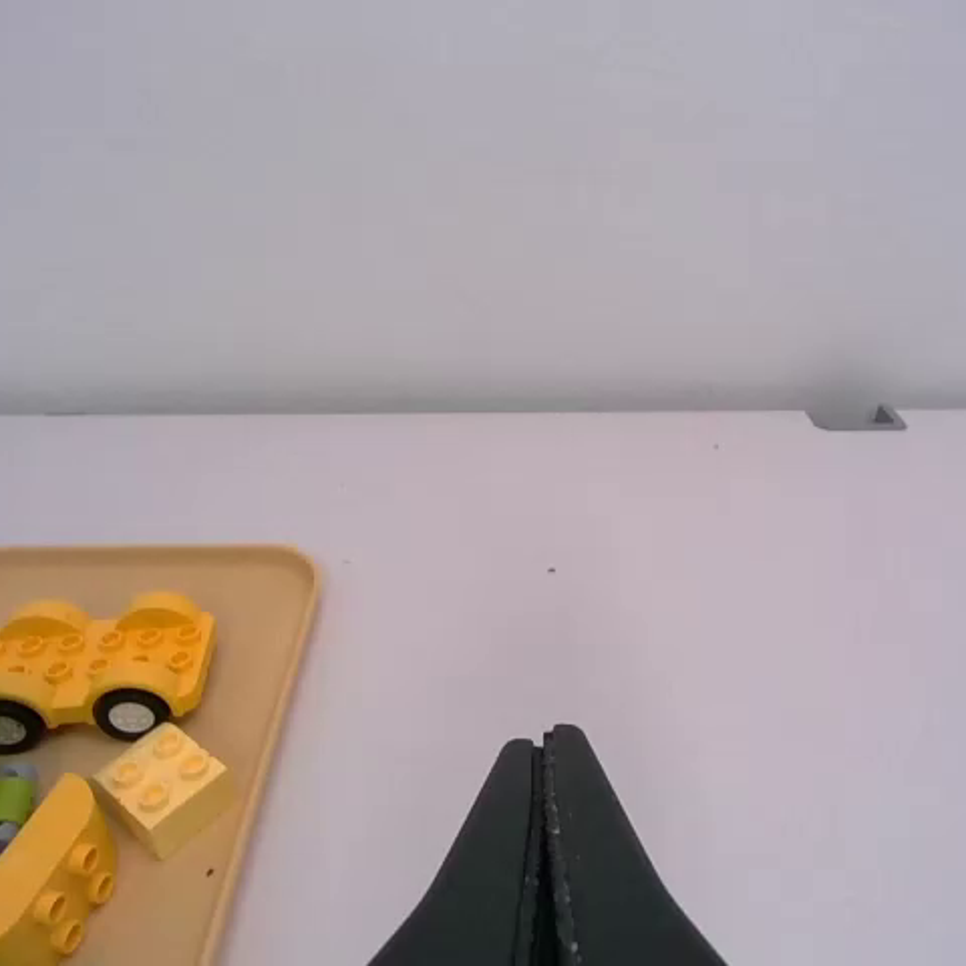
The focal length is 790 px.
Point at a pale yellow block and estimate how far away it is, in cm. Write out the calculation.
Position in the image: (168, 787)
Edge pixels: (134, 745), (201, 827)
Size in pixels = √((201 - 134)² + (827 - 745)²) = 106 px
True size ≈ 4.0 cm
Distance from the camera = focal length · true size / size in pixels = 790 · 4.0 / 106 = 29.8 cm
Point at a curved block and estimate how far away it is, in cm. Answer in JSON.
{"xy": [33, 886], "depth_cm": 23.8}
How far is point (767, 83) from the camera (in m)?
0.483
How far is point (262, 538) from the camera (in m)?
0.434
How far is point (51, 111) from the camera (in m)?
0.472
